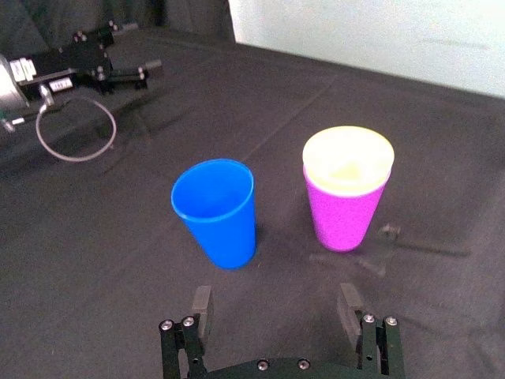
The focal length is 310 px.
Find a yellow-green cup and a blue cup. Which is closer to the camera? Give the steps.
Yellow-green cup: at (347, 159), depth: about 22.7 cm
Blue cup: at (217, 208), depth: about 28.6 cm
Comparison: 22.7 < 28.6
Closer to the camera: yellow-green cup
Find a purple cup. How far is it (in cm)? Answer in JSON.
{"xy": [344, 221], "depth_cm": 23.7}
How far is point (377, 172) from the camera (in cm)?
21.1
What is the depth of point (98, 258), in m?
0.31
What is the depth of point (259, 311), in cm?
24.9
